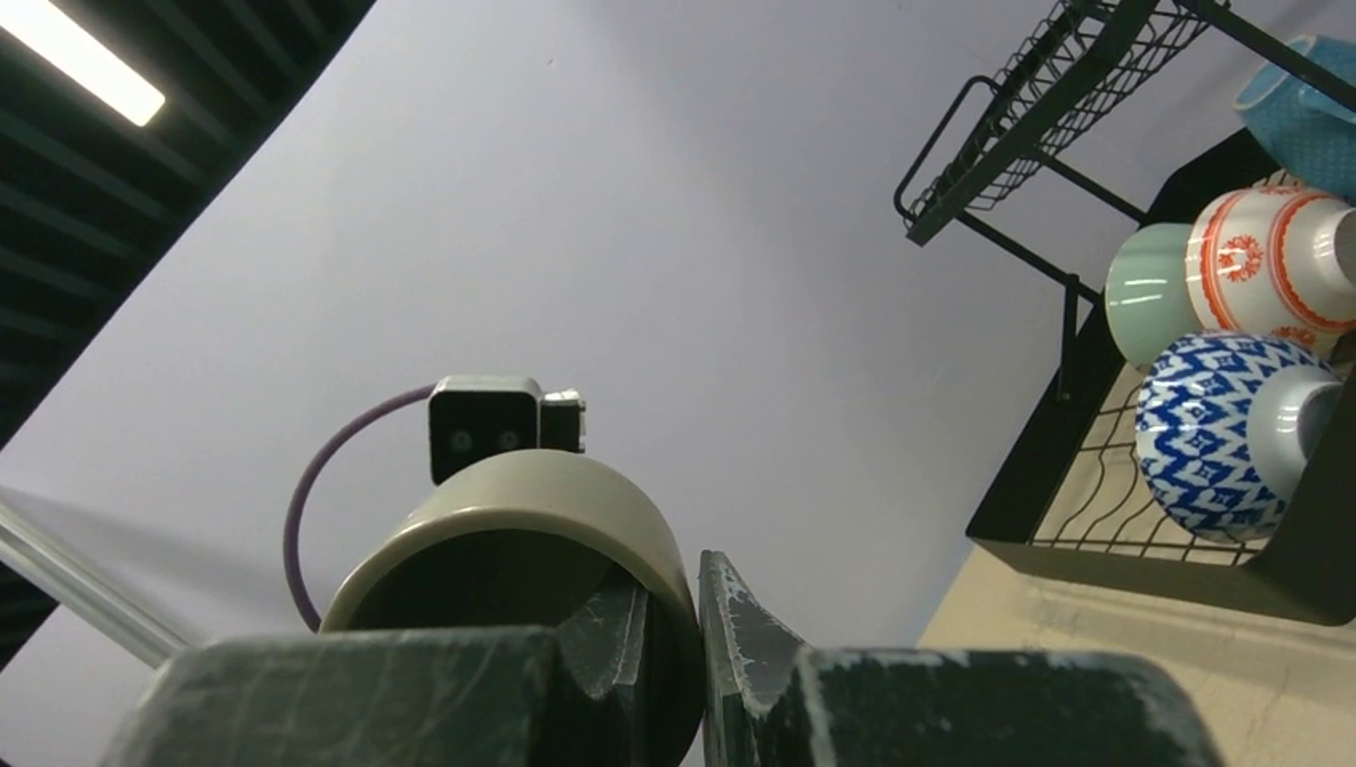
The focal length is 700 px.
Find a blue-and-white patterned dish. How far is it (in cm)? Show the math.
Position in the image: (1240, 390)
Endpoints: (1178, 523), (1266, 336)
Size in pixels = √((1266 - 1178)² + (523 - 336)²) = 207 px
Actual size ≈ 10.3 cm
Depth = focal length · actual size / size in pixels = 700 · 10.3 / 207 = 34.8 cm
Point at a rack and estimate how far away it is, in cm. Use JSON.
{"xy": [1113, 48], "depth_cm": 35.4}
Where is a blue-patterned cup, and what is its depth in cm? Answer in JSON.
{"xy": [1302, 127], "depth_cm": 42.1}
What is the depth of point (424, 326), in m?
0.769
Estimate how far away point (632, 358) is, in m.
0.769
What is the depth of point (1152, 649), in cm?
42.5
